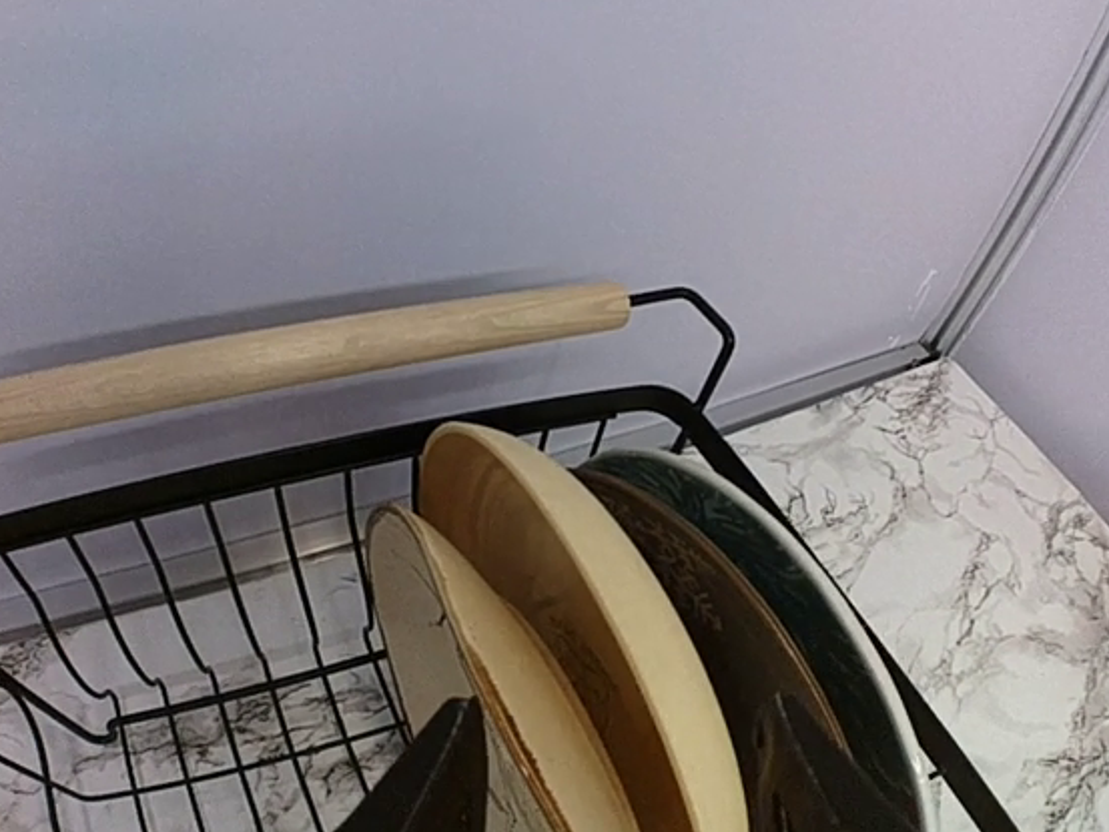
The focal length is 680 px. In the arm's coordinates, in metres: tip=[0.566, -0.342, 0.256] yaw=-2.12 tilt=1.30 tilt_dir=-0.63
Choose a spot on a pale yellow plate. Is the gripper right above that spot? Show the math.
Pale yellow plate: pixel (538, 538)
Going straight down, the gripper lands at: (569, 793)
Error right in the picture ≈ -0.011 m
Error up in the picture ≈ 0.056 m
Picture right, in the arm's axes = (cos(yaw), sin(yaw)) = (cos(-2.12), sin(-2.12)) = (-0.522, -0.853)
Picture up, in the arm's axes = (-sin(yaw), cos(yaw)) = (0.853, -0.522)
Move = error right × picture right + error up × picture up = -0.011 × (-0.522, -0.853) + 0.056 × (0.853, -0.522) = (0.054, -0.020) m
Target = tip + move = (0.566, -0.342) + (0.054, -0.020) = (0.620, -0.362) m
Length of the move = √(0.054² + (-0.020)²) = 0.058 m
Lined up (within 0.02 m)? 0.058 ≥ 0.02, so no
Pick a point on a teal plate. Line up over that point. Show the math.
Teal plate: pixel (767, 552)
Going straight down, the gripper lands at: (569, 793)
Error right in the picture ≈ 0.044 m
Error up in the picture ≈ 0.058 m
Picture right, in the arm's axes = (cos(yaw), sin(yaw)) = (cos(-2.12), sin(-2.12)) = (-0.522, -0.853)
Picture up, in the arm's axes = (-sin(yaw), cos(yaw)) = (0.853, -0.522)
Move = error right × picture right + error up × picture up = 0.044 × (-0.522, -0.853) + 0.058 × (0.853, -0.522) = (0.027, -0.068) m
Target = tip + move = (0.566, -0.342) + (0.027, -0.068) = (0.593, -0.410) m
Length of the move = √(0.027² + (-0.068)²) = 0.073 m
Lined up before moving (within 0.02 m)? 0.073 ≥ 0.02, so no
